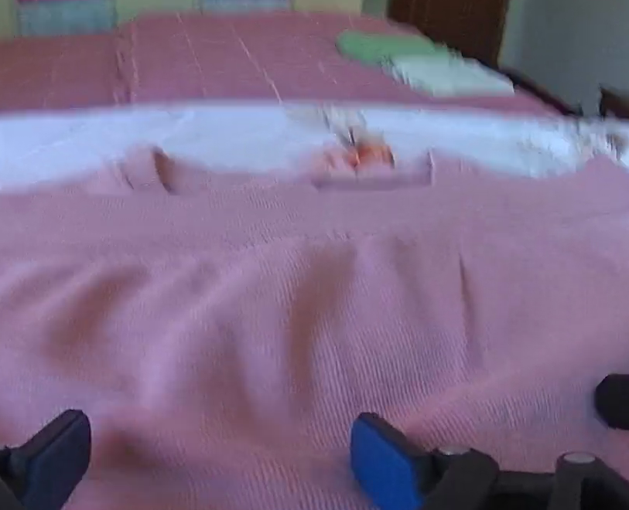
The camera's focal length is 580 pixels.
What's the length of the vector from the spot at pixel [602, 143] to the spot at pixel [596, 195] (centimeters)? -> 13.1
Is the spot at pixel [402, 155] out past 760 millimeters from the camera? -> No
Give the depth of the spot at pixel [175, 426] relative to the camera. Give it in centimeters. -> 15.6
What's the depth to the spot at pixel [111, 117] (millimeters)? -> 358
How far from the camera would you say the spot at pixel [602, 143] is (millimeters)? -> 443
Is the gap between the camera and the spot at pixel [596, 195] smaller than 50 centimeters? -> Yes
